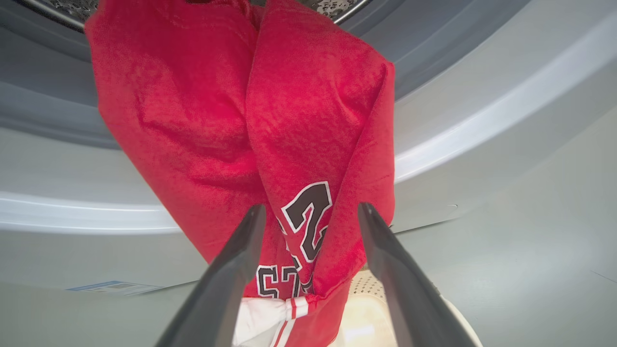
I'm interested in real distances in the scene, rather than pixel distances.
Between point (530, 268) and point (537, 322), the distance is 82 mm.
Between point (114, 274) and point (293, 78), the distance is 280 mm.
Between point (527, 255) and point (363, 279), the distance is 315 mm.
Point (383, 110) is at a depth of 129 mm.
From where the picture was taken, point (537, 322) is about 337 mm away.
